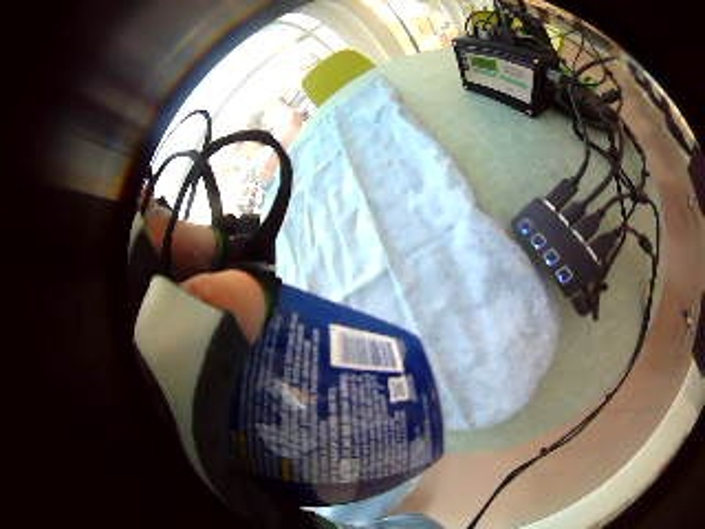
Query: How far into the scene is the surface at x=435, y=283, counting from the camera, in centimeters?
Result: The camera is separated from the surface at x=435, y=283 by 19.4 cm.
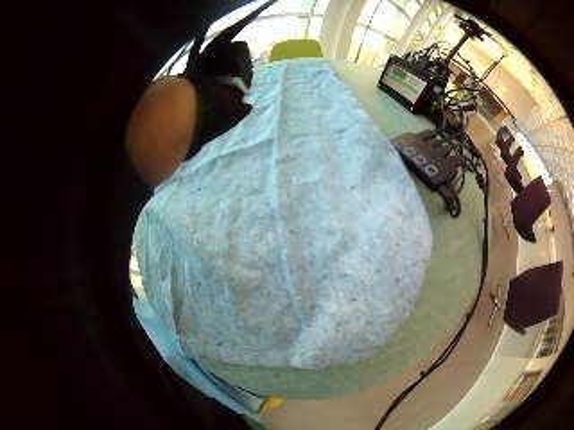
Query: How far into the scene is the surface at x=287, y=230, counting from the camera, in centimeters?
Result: The camera is separated from the surface at x=287, y=230 by 12.3 cm.
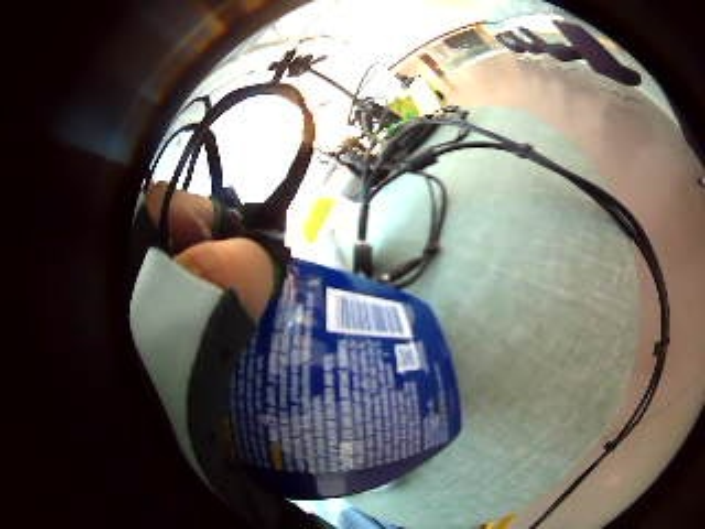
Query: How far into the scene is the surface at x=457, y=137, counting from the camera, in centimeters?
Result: The camera is separated from the surface at x=457, y=137 by 17.6 cm.
